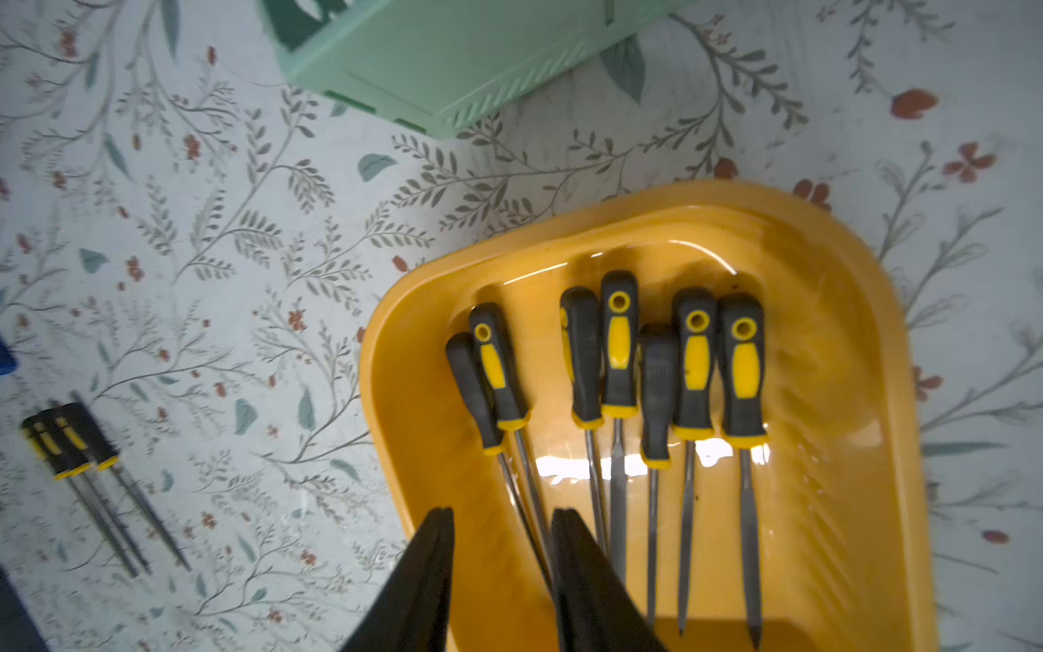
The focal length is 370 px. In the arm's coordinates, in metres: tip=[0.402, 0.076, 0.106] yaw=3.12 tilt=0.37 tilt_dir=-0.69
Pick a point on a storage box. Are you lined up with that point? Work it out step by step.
Storage box: at (846, 317)
Going straight down, the gripper lands at: (563, 382)
Error right in the picture ≈ 0.083 m
Error up in the picture ≈ 0.051 m
Picture right, in the arm's axes = (cos(yaw), sin(yaw)) = (cos(3.12), sin(3.12)) = (-1.000, 0.022)
Picture up, in the arm's axes = (-sin(yaw), cos(yaw)) = (-0.022, -1.000)
Move = error right · picture right + error up · picture up = 0.083 · (-1.000, 0.022) + 0.051 · (-0.022, -1.000) = (-0.084, -0.049) m
Target = tip + move = (0.402, 0.076) + (-0.084, -0.049) = (0.318, 0.027) m
Distance to move = √((-0.084)² + (-0.049)²) = 0.097 m
Lined up (within 0.02 m)? 0.097 ≥ 0.02, so no
